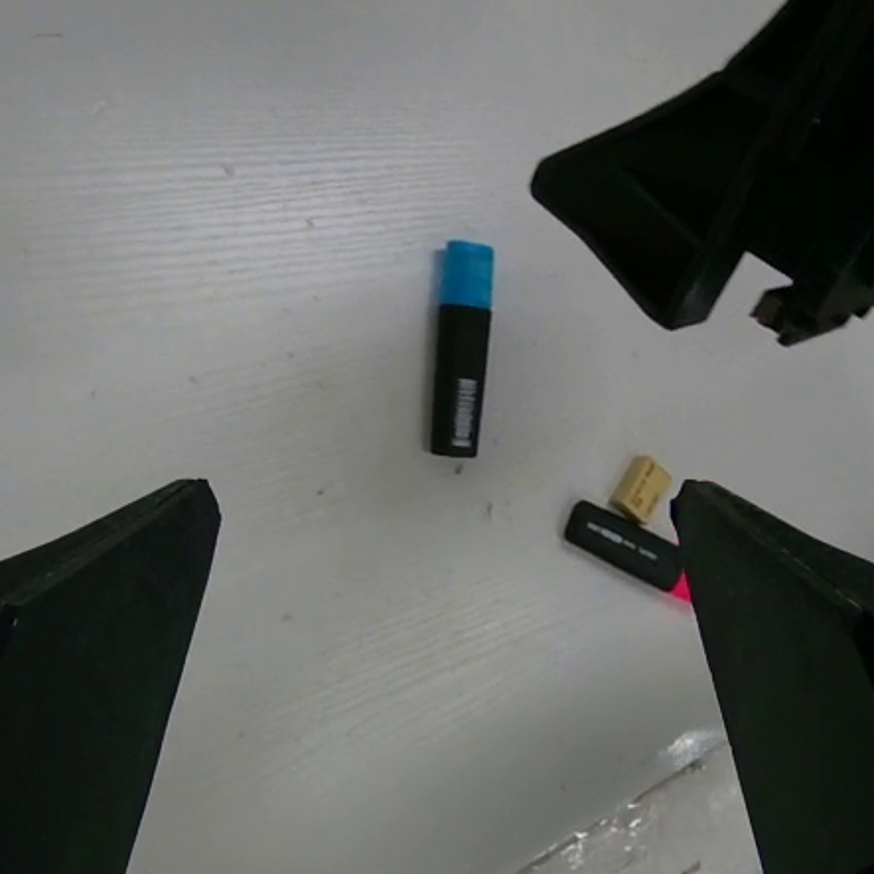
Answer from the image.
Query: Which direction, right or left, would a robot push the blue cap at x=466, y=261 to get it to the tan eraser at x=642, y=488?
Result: right
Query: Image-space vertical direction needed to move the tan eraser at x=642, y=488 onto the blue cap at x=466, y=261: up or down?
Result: up
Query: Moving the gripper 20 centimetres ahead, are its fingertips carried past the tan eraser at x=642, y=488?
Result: Yes.
